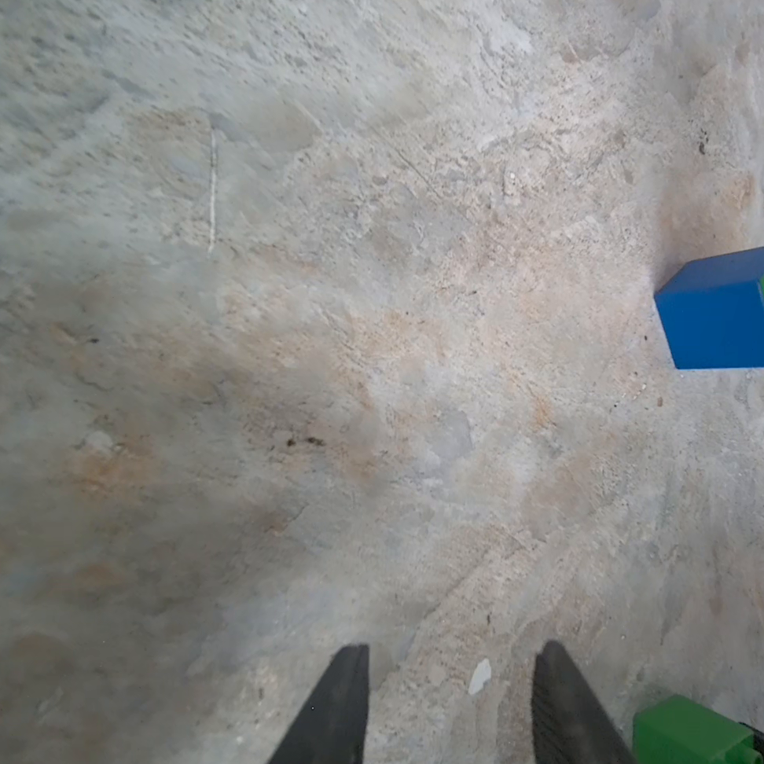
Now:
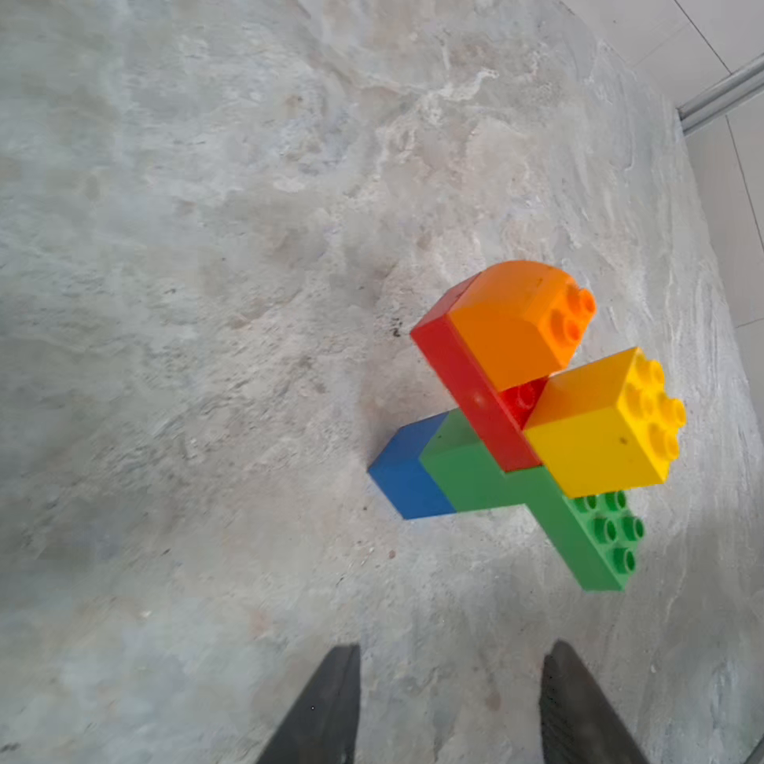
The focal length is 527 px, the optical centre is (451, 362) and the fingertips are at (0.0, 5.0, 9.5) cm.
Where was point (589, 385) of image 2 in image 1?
out of view
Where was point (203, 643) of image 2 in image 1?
[491, 413]
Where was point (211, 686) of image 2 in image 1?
[492, 466]
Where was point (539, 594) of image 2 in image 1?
out of view
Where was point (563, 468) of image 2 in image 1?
out of view
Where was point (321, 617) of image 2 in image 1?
[593, 439]
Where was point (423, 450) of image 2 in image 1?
[763, 276]
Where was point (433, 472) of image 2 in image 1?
out of view
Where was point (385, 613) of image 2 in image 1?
[645, 464]
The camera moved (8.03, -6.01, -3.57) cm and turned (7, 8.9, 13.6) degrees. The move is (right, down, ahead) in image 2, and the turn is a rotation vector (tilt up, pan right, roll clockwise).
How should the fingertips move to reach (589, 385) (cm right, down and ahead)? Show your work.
Same point in image 1: out of view, so can't triangulate
Estimated depth ≈ 17.9 cm
Right of the camera = (x - centre x) × depth / focal length = (589 - 451) × 17.9 / 527 = 4.7 cm
Down from the camera = (y - centre y) × depth / focal length = (385 - 362) × 17.9 / 527 = 0.8 cm
Offset = (right, down, depth) - fingertips = (4.7, 0.8, 17.9) - (0.0, 5.0, 9.5) = (4.7, -4.2, 8.4) cm
Between the fingers? no
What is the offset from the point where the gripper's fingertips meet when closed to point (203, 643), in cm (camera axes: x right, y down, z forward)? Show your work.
Same point in image 1: (491, 413)
Lens distortion: small
With the camera's turn undone = (491, 413) rotated by (-7, -8.9, -13.6) degrees = (428, 477)
Disparity in x = 428 - 203 = 225 px
Pixels from centre = 428 - 451 = -23 px
Depth = (focal length × move right - pixels from centre × move ahead) / disparity = (527 × 8.03 - (-23) × (-3.57)) / 225 = (4231.81 - 82.11) / 225 = 4149.7 / 225 = 18.4 cm
Right of the camera ≈ -8.6 cm
Down from the camera ≈ 9.1 cm
Offset = (right, down, depth) - fingertips = (-8.6, 9.1, 18.4) - (0.0, 5.0, 9.5) = (-8.6, 4.1, 8.9) cm
Between the fingers? no
